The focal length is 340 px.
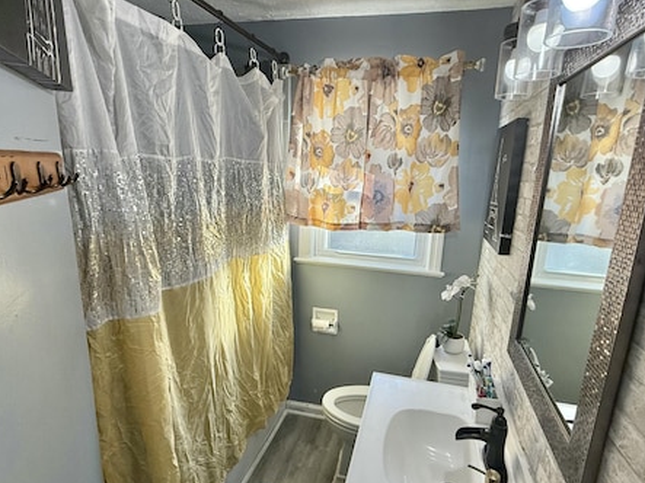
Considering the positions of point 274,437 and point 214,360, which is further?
point 274,437

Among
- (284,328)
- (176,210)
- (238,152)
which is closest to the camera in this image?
(176,210)

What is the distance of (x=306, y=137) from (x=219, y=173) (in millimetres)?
627

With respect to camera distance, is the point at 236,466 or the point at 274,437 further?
the point at 274,437

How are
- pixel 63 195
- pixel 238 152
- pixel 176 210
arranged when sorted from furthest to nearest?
pixel 238 152 → pixel 176 210 → pixel 63 195

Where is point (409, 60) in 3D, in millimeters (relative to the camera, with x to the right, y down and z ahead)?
(422, -862, 1664)

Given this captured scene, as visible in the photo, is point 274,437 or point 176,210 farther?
point 274,437

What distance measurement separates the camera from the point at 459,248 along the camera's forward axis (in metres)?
1.83

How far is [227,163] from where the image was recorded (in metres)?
1.49

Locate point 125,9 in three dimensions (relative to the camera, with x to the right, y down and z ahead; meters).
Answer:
(-0.53, -0.62, 0.97)

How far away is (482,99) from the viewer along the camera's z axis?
5.55ft

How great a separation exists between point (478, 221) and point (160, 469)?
5.57 feet

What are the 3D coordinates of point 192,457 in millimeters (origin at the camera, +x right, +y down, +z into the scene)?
(-467, 786, 1226)

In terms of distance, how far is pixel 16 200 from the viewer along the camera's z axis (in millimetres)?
584

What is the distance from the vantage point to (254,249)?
1.70 m

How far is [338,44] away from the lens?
184cm

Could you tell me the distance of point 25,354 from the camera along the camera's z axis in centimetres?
61

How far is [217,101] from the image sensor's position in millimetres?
1378

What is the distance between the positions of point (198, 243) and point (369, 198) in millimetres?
911

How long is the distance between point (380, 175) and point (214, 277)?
0.97 metres

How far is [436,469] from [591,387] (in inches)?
27.9

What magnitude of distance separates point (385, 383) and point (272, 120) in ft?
4.47

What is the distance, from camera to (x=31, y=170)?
2.02ft
